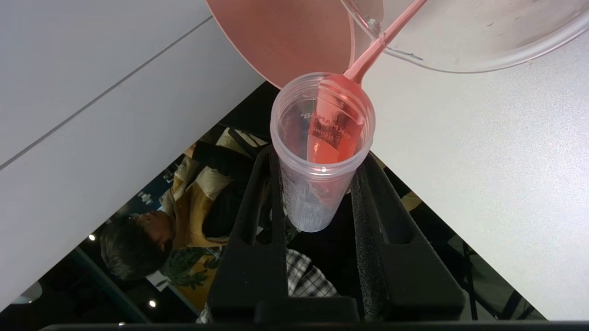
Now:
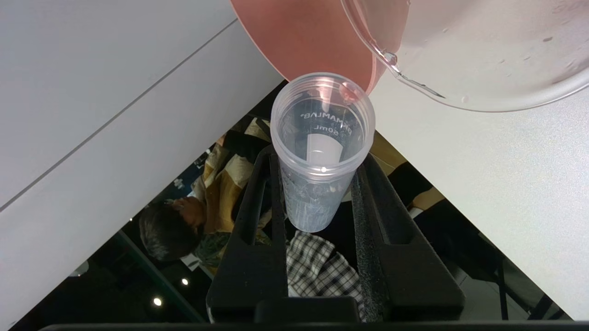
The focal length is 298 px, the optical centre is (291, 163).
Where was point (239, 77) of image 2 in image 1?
[211, 81]
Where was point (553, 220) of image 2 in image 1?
[526, 215]
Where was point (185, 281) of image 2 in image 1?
[152, 303]
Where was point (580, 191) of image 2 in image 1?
[551, 182]
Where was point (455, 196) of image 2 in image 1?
[431, 197]
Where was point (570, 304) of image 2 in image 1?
[542, 300]
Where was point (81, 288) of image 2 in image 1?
[33, 316]
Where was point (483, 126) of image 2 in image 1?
[458, 121]
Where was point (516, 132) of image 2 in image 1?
[490, 125]
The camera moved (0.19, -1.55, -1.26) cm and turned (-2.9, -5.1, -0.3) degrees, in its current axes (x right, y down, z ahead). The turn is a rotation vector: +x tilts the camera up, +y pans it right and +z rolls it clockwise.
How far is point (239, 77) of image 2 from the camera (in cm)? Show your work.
Same point in image 1: (211, 81)
Lens distortion: small
With the camera's turn undone = (211, 81) rotated by (2.9, 5.1, 0.3) degrees = (238, 66)
Shift in y = 66 - 77 = -11 px
Pixels from centre = 66 - 163 = -97 px
Depth = (focal length * move down - pixels from centre * move ahead) / shift = (298 * (-1.55) - (-97) * (-1.26)) / (-11) = (-461.9 - 122.22) / (-11) = -584.12 / (-11) = 53.1 cm
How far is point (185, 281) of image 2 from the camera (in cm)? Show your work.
Same point in image 1: (152, 303)
Lens distortion: small
With the camera's turn undone = (152, 303) rotated by (2.9, 5.1, 0.3) degrees = (185, 280)
Shift in y = 280 - 281 = -1 px, too small to triangulate
Depth by eye: about 344.1 cm
